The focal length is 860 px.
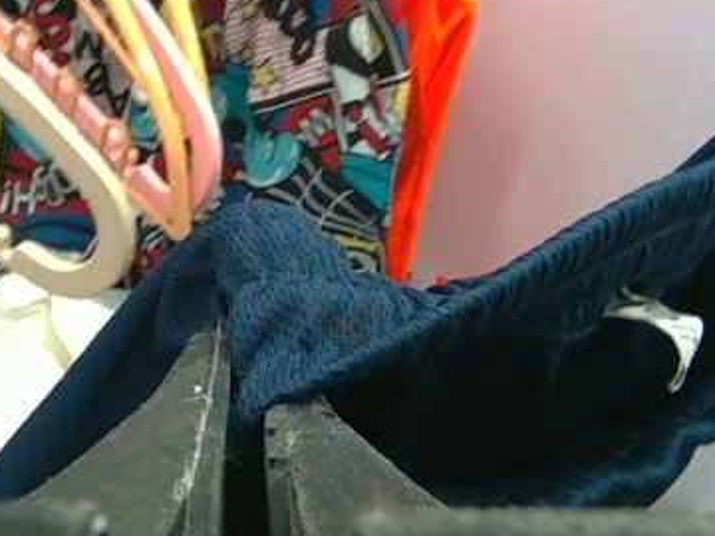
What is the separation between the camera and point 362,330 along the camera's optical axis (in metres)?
0.128

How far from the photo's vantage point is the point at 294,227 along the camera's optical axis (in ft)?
0.464

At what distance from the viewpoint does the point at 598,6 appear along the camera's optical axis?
82.6cm

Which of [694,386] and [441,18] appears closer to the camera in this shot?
[694,386]

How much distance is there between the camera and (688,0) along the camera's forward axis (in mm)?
778

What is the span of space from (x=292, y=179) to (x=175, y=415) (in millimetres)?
584

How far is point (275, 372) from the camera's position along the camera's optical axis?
0.114m

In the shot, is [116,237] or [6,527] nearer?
[6,527]

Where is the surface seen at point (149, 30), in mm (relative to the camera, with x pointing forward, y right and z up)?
(418, -104, 119)

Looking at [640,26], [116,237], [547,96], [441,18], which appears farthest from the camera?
[547,96]

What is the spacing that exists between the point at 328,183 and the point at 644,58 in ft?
1.153

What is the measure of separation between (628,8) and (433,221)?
0.328 m

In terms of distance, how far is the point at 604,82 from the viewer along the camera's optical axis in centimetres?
84.8

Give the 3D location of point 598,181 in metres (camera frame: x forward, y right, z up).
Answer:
(0.886, 0.237, 0.087)

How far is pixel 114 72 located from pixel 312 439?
685mm

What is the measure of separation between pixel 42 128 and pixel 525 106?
658 millimetres

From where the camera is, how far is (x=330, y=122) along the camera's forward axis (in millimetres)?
640

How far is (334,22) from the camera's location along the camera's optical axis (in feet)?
2.010

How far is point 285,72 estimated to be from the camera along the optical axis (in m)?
0.646

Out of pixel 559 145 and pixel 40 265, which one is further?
pixel 559 145

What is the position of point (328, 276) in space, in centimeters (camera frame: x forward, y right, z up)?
(13.5, -0.5, -0.1)

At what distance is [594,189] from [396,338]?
2.633 ft

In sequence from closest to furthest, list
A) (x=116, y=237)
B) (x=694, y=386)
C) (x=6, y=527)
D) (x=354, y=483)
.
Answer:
(x=6, y=527)
(x=354, y=483)
(x=694, y=386)
(x=116, y=237)
